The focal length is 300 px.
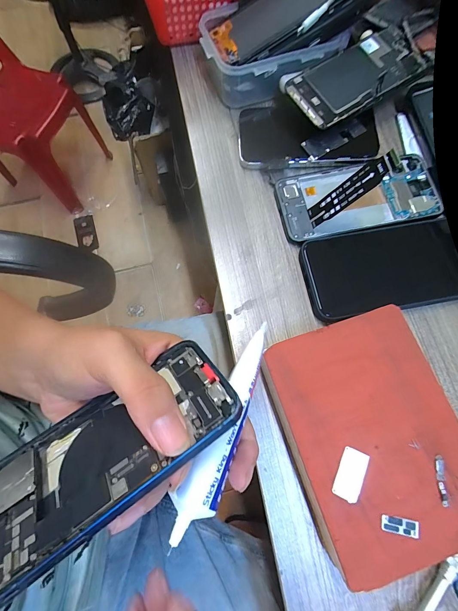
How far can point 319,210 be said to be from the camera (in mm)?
289

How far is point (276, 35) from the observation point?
294mm

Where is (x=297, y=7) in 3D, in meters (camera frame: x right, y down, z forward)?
(0.065, -0.283, 0.285)

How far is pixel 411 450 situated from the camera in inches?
8.12

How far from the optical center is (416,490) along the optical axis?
0.200 metres

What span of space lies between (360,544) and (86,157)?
1.473 meters

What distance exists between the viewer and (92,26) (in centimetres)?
143.7

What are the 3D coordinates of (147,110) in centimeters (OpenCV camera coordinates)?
(-24.1, -57.4, 88.5)

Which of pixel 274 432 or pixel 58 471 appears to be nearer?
pixel 58 471

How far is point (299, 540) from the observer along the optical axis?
22.5 cm

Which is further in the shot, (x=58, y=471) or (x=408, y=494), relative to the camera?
(x=408, y=494)

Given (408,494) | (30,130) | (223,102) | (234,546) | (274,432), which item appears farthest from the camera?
(30,130)

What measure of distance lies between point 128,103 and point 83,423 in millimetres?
962

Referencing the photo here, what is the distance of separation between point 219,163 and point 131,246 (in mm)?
885

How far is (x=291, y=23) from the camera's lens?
0.287m

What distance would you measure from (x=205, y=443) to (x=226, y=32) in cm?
39.0

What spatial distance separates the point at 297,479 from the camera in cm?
23.8

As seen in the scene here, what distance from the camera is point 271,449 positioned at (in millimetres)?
242

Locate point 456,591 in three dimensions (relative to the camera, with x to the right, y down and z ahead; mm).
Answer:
(163, 205, 215)

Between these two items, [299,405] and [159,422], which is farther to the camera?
[299,405]

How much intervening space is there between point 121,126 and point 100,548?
96.1 centimetres

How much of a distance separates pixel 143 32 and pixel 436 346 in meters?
1.203

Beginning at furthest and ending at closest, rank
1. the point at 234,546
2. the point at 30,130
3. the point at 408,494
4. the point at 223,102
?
the point at 30,130 > the point at 234,546 > the point at 223,102 > the point at 408,494
